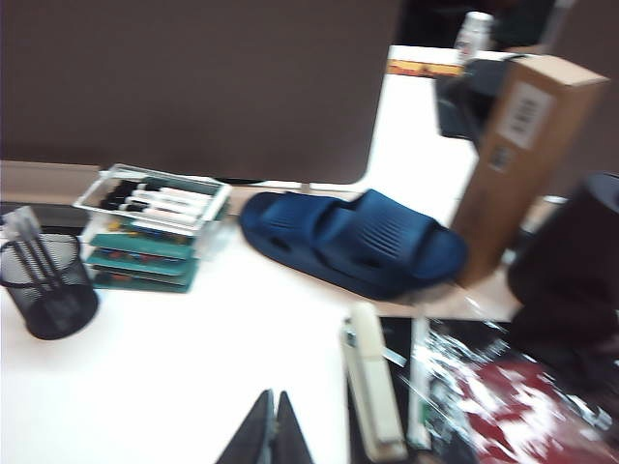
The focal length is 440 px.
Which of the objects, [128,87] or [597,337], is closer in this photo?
[597,337]

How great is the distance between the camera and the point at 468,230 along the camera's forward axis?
0.56 m

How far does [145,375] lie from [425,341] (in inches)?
12.65

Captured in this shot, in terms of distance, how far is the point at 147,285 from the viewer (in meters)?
0.58

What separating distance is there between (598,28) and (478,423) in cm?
47.9

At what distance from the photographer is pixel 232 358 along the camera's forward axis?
19.95 inches

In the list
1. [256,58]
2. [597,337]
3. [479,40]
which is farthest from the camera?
[479,40]

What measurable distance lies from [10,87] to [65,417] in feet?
1.51

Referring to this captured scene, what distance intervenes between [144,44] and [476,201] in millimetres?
467

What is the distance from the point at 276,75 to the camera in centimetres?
59.8

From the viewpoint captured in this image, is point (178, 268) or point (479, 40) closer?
point (178, 268)

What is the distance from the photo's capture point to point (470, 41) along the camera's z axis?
3.685ft

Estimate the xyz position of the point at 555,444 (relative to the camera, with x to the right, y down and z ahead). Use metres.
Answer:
(0.242, 0.215, 0.443)

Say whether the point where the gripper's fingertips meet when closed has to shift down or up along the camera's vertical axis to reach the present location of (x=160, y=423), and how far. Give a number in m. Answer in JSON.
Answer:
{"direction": "down", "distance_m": 0.159}

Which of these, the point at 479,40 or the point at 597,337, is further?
the point at 479,40

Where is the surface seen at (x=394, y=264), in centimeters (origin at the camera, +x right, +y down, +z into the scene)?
(9.5, 4.1, 52.8)

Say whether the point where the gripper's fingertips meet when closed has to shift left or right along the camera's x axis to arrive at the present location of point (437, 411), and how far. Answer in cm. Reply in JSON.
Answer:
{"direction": "right", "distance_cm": 13.7}

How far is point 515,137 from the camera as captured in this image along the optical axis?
0.47 m

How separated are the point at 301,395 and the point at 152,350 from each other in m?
0.18

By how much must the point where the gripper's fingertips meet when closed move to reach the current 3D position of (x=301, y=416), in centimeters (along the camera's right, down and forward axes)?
(-0.6, 15.7, 36.5)

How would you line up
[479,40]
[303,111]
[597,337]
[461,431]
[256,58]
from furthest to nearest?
[479,40] → [303,111] → [256,58] → [597,337] → [461,431]

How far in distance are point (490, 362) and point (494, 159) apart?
0.766ft

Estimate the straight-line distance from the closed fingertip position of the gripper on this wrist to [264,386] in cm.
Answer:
41.3

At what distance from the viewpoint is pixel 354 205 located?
60.8cm

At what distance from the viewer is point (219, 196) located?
0.58m

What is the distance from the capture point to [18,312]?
21.06 inches

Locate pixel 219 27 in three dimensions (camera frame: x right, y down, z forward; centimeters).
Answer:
(-12.0, -25.5, 55.5)
